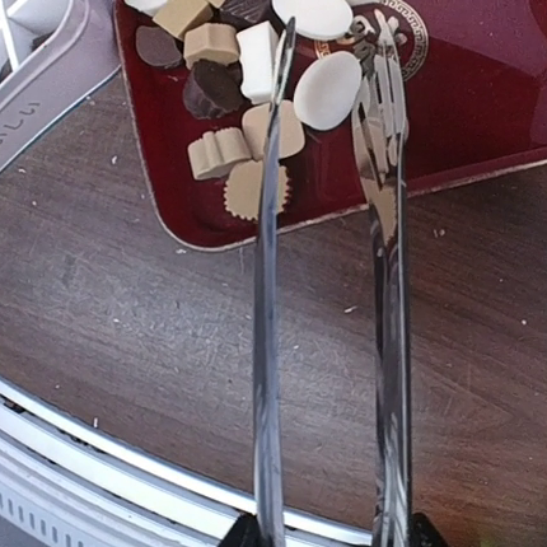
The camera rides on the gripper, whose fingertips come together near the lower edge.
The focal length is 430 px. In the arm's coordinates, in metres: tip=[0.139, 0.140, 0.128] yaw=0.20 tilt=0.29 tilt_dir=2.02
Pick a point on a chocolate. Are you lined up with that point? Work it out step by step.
Chocolate: at (237, 89)
Going straight down, the gripper lands at: (349, 379)
Gap right in the picture ≈ -0.048 m
Gap up in the picture ≈ 0.140 m
Picture right, in the arm's axes = (cos(yaw), sin(yaw)) = (cos(0.20), sin(0.20)) = (0.980, 0.199)
Picture up, in the arm's axes = (-sin(yaw), cos(yaw)) = (-0.199, 0.980)
Move = gap right × picture right + gap up × picture up = -0.048 × (0.980, 0.199) + 0.140 × (-0.199, 0.980) = (-0.075, 0.128) m
New position = tip + move = (0.139, 0.140) + (-0.075, 0.128) = (0.064, 0.268) m
Length of the move = √((-0.075)² + 0.128²) = 0.148 m
Lined up (within 0.02 m)? 0.148 ≥ 0.02, so no
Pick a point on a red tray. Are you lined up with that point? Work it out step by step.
Red tray: at (510, 89)
Going straight down, the gripper lands at: (349, 379)
Gap right in the picture ≈ 0.083 m
Gap up in the picture ≈ 0.143 m
Picture right, in the arm's axes = (cos(yaw), sin(yaw)) = (cos(0.20), sin(0.20)) = (0.980, 0.199)
Picture up, in the arm's axes = (-sin(yaw), cos(yaw)) = (-0.199, 0.980)
Move = gap right × picture right + gap up × picture up = 0.083 × (0.980, 0.199) + 0.143 × (-0.199, 0.980) = (0.053, 0.157) m
New position = tip + move = (0.139, 0.140) + (0.053, 0.157) = (0.192, 0.297) m
Length of the move = √(0.053² + 0.157²) = 0.166 m
Lined up (within 0.02 m)? 0.166 ≥ 0.02, so no
